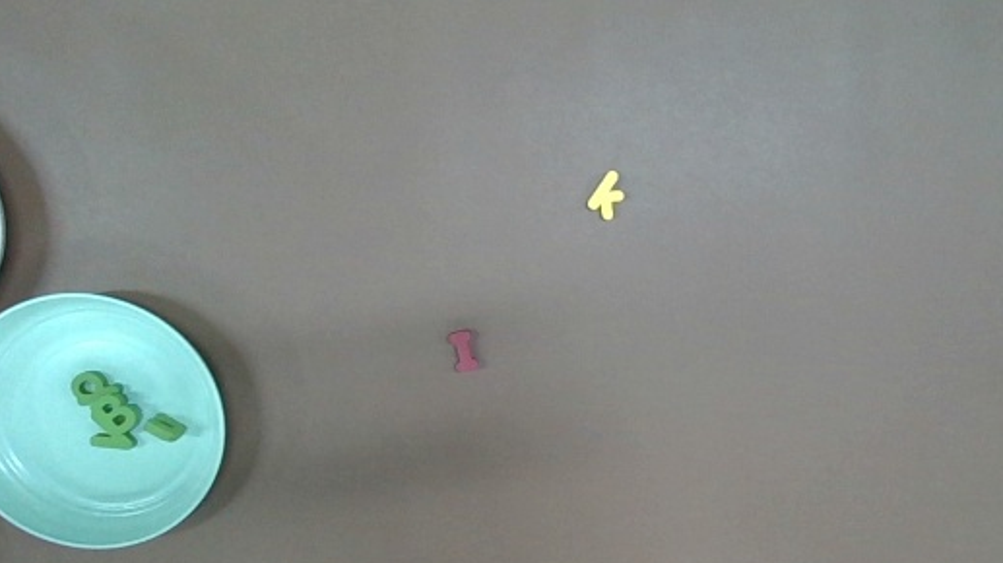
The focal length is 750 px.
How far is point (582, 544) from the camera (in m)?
0.631
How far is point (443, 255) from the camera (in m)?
0.583
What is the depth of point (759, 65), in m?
0.575
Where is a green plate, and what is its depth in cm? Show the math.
Position in the image: (74, 494)
Opposite edges: (103, 298), (103, 548)
Size in the image = 548 − 298 = 250 px
Real size ≈ 19.6 cm
Distance from the camera = focal length × real size ÷ size in the image = 750 × 19.6 ÷ 250 = 58.8 cm
